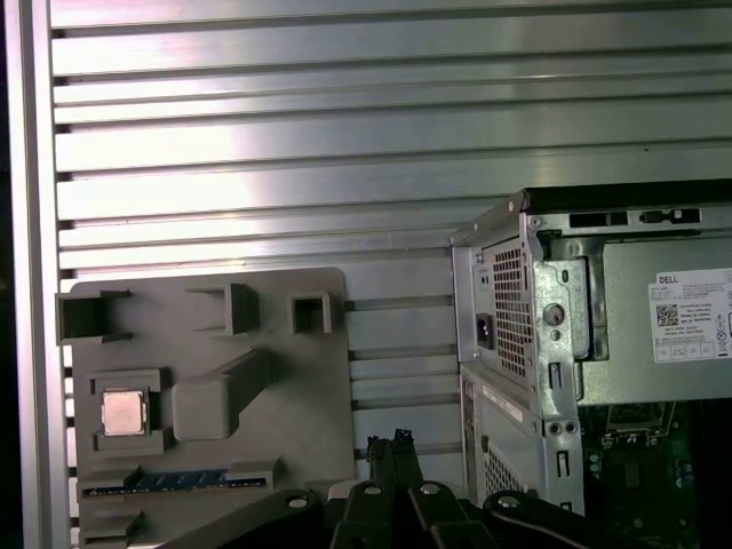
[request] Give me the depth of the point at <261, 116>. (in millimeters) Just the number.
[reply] 372
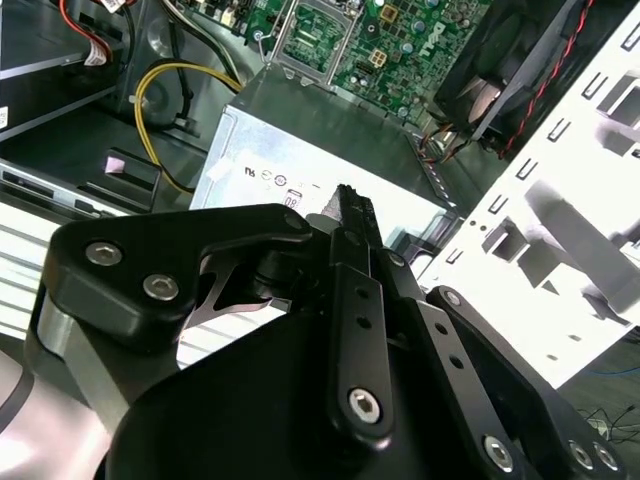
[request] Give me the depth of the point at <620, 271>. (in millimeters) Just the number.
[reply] 295
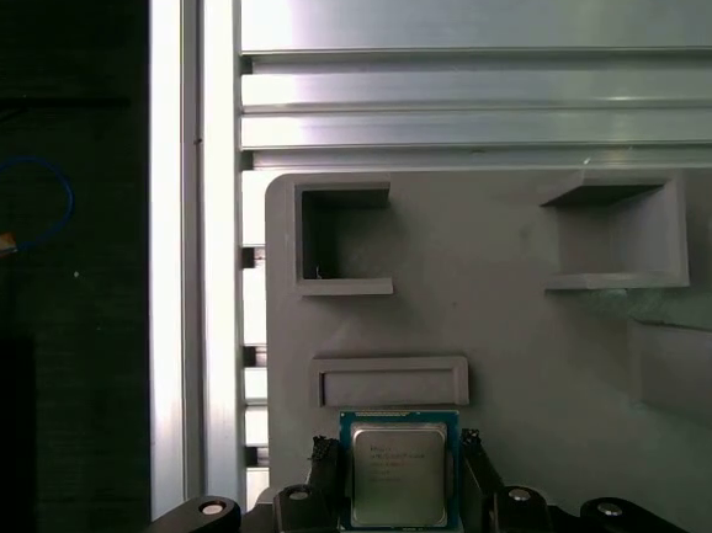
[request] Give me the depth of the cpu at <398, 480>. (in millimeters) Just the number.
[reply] 144
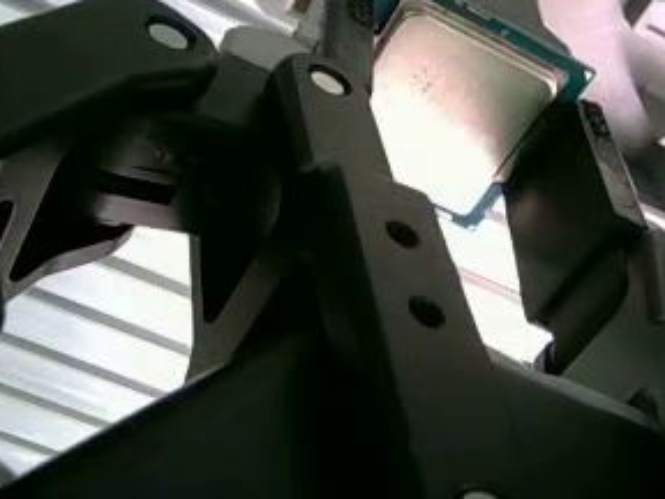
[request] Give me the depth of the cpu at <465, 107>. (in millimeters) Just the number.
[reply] 144
